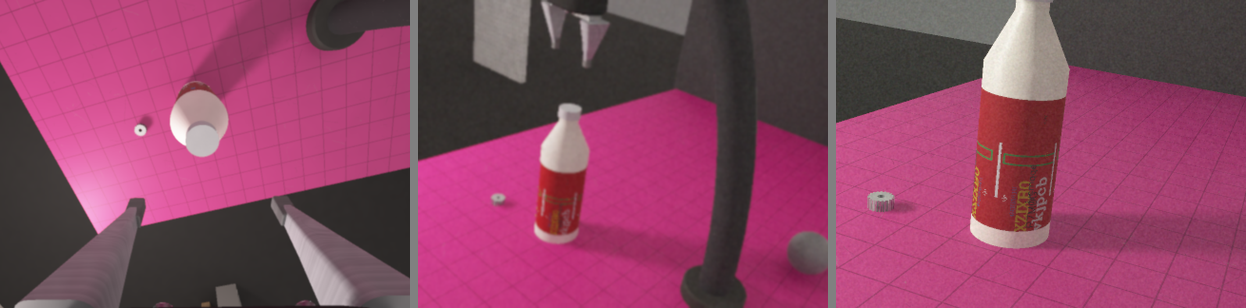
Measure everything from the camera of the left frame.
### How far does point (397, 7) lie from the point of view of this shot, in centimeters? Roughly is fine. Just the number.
20

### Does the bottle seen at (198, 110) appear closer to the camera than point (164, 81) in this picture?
yes

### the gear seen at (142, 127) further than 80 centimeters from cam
no

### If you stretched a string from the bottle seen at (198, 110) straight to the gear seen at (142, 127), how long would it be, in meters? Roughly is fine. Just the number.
0.20

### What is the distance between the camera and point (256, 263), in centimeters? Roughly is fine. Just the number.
145

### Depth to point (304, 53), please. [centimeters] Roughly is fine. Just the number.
35

